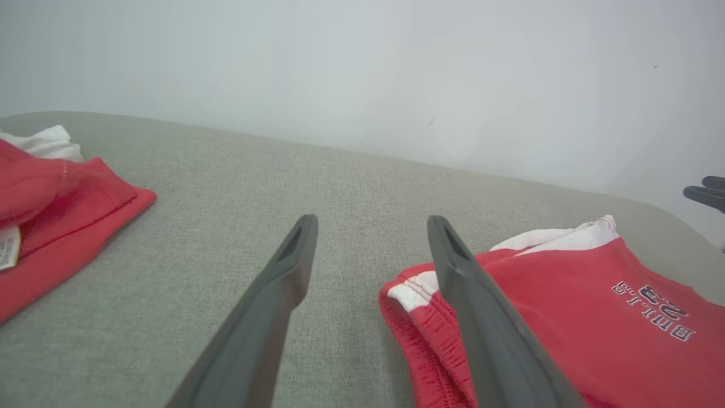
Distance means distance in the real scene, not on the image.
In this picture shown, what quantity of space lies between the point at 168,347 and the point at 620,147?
0.822m

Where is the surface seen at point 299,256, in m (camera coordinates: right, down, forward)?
(-0.020, 0.013, 0.087)

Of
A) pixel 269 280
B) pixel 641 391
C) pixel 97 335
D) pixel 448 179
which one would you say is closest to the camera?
pixel 269 280

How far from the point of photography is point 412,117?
1.643 feet

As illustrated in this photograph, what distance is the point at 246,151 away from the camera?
29.5cm

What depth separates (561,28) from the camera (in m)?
0.422

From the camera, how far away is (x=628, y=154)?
0.583 metres

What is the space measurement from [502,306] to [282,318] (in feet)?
0.191

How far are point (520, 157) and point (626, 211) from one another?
0.210m

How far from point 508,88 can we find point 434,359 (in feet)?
1.666

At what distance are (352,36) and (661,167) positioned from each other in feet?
2.523

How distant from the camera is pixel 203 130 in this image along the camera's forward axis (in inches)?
12.43

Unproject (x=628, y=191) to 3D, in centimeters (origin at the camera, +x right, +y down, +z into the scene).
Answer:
(66.0, -6.4, 65.0)

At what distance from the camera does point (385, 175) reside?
0.321 m

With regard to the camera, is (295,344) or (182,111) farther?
(182,111)

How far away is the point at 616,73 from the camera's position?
1.546 ft

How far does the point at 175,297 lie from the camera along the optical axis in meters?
0.162

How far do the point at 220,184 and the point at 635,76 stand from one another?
71.5 centimetres

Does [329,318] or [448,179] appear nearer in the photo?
[329,318]

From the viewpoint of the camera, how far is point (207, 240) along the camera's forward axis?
19.6cm

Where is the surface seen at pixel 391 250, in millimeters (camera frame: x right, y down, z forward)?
(24, 28, 227)

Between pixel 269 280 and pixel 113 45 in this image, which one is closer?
pixel 269 280

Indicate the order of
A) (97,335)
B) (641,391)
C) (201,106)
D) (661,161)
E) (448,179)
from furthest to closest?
(661,161), (201,106), (448,179), (641,391), (97,335)
